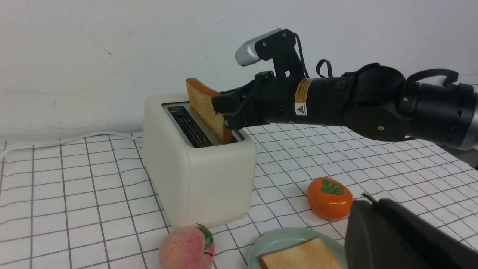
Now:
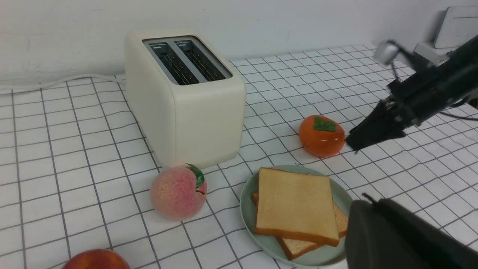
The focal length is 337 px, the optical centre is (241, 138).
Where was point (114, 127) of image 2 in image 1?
[127, 184]
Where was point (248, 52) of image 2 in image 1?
hidden
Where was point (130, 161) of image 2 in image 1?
[140, 219]
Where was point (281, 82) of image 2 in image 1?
[289, 142]
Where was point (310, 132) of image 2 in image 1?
[318, 195]
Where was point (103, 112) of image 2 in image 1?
[117, 169]
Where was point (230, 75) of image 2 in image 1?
[242, 139]
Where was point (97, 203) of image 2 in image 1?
[106, 261]
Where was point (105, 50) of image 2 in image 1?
[125, 110]
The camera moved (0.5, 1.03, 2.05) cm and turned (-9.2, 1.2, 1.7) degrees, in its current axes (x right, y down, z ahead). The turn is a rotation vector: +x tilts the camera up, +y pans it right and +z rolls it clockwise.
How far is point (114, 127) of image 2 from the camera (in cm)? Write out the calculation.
Match in image 1: (127, 184)
Lens distortion: small
Without the rotation = (127, 184) rotated by (9.2, -1.2, -1.7) degrees = (121, 133)
Disparity in x = 121 - 114 = 7 px, too small to triangulate
Estimated depth ≈ 61.5 cm
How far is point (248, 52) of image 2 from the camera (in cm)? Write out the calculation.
Match in image 1: hidden, so can't triangulate
Estimated depth ≈ 89.6 cm
